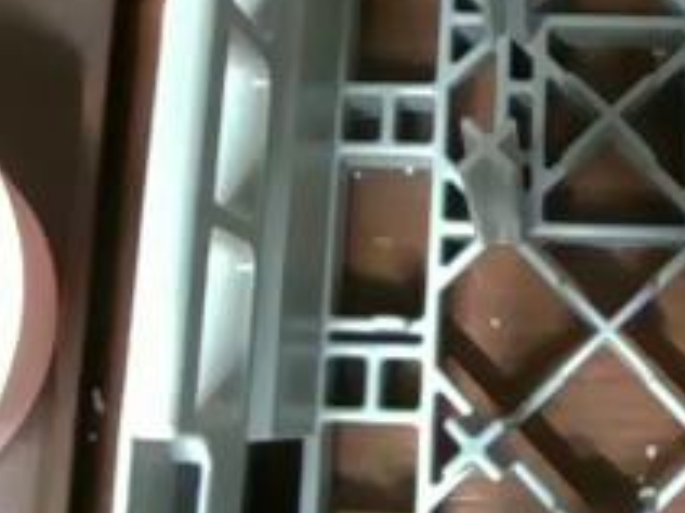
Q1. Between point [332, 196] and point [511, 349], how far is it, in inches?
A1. Around 2.4 inches.

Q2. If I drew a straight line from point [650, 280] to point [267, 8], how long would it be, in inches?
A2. Roughly 4.3 inches in a straight line.

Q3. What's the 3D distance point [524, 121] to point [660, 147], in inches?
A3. About 1.4 inches, straight-line.

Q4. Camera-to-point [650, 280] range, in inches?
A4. Looks like 9.8 inches.

